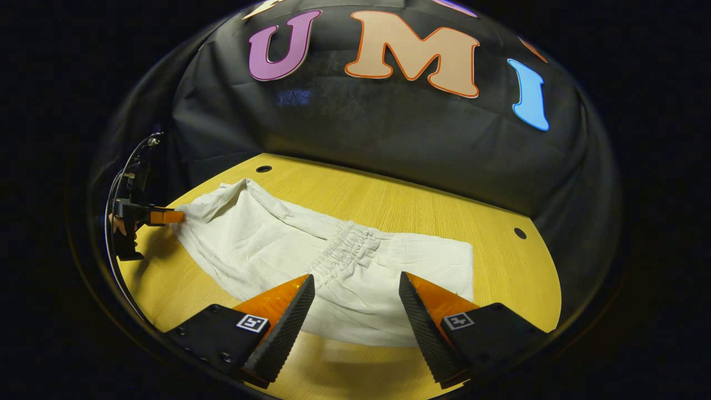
The camera is separated from the surface at (359, 123) by 19 inches.
The range from the camera to the surface at (388, 162) is 21 inches.
In camera coordinates, the yellow wooden table at (422, 206) has a depth of 18 inches.
Seen from the camera, the surface at (314, 211) lies at a depth of 15 inches.
Measured from the camera, the surface at (261, 244) is 11 inches away.
The distance from the camera to the surface at (404, 219) comes out to 16 inches.
Straight-line distance, the yellow wooden table at (422, 206) to the surface at (261, 244): 16 inches.
The distance from the camera to the surface at (384, 108) comes out to 17 inches.
